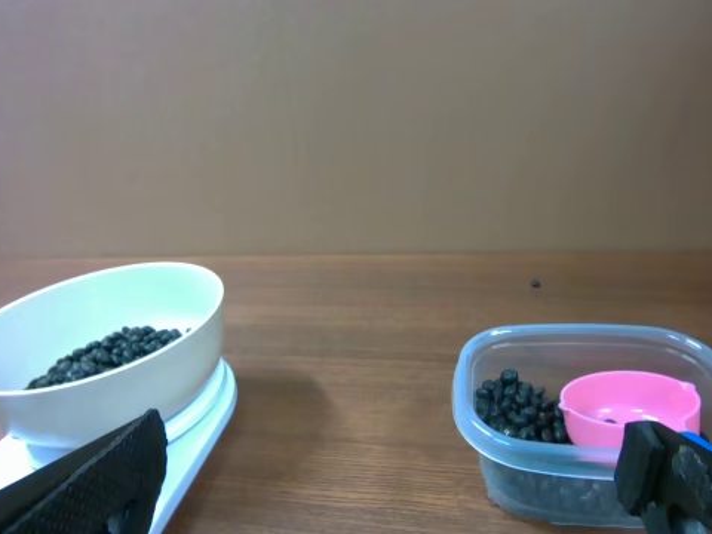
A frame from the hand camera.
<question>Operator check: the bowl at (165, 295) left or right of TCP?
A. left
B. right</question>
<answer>A</answer>
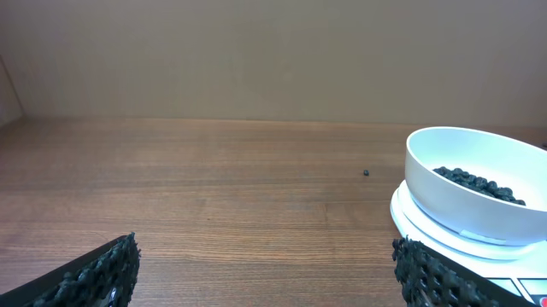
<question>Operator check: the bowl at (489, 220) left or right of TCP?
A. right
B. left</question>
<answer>A</answer>
